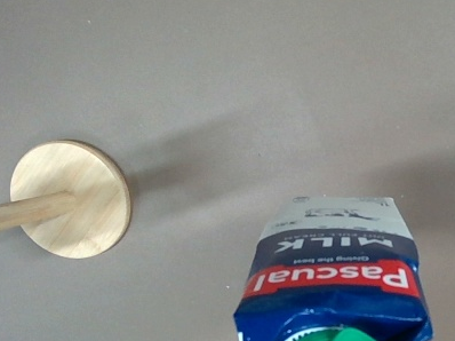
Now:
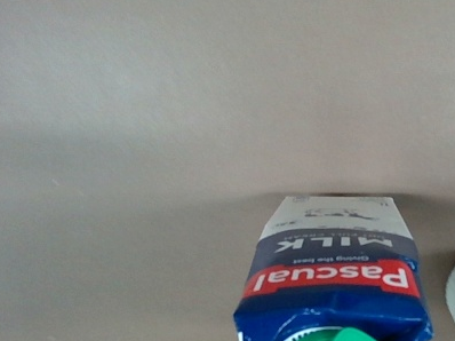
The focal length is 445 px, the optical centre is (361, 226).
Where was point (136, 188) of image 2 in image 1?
[444, 176]
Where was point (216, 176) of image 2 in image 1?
out of view
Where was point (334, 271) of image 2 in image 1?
moved
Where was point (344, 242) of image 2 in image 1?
moved
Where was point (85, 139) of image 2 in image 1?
[401, 153]
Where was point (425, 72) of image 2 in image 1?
out of view
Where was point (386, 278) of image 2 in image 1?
moved
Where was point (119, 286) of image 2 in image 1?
[446, 255]
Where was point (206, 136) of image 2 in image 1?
out of view
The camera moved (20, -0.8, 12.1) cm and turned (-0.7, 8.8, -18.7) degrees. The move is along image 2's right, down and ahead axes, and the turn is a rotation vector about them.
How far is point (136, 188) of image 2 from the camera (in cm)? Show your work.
In image 1: (444, 176)
Lens distortion: small
Corrected for the turn = (444, 176) rotated by (0.7, -8.8, 18.7) degrees = (388, 189)
Shift in x = 388 - 136 = 252 px
Pixels from centre = 388 - 361 = 27 px
Depth = (focal length * move right - pixels from centre * move ahead) / shift = (445 * 20 - 27 * 12.1) / 252 = (8900 - 326.7) / 252 = 8573.3 / 252 = 34.0 cm
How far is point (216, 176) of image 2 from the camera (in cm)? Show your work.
In image 1: out of view, so can't triangulate
Estimated depth ~ 33.6 cm
